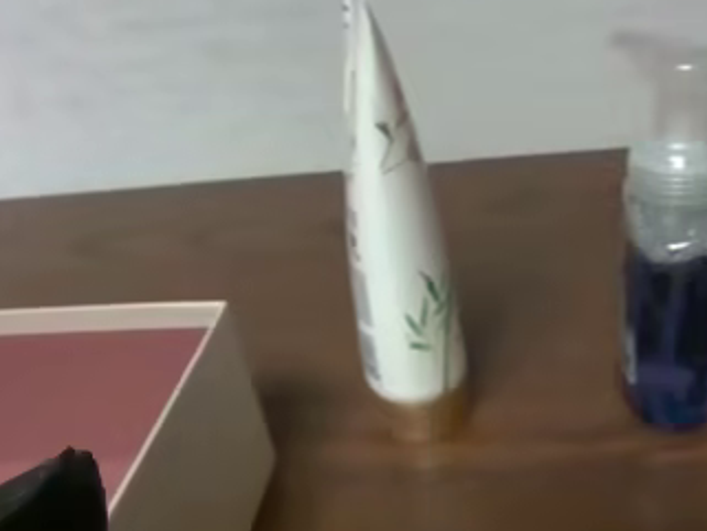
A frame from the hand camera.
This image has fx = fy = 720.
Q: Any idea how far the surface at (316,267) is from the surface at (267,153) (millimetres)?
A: 172 millimetres.
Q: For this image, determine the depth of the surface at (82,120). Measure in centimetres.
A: 64.4 centimetres.
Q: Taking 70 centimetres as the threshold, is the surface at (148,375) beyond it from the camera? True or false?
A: False.
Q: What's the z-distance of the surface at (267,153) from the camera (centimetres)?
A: 63.4 centimetres.
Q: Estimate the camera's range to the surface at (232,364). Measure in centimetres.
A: 30.6 centimetres.
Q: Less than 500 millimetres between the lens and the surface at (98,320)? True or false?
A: True.
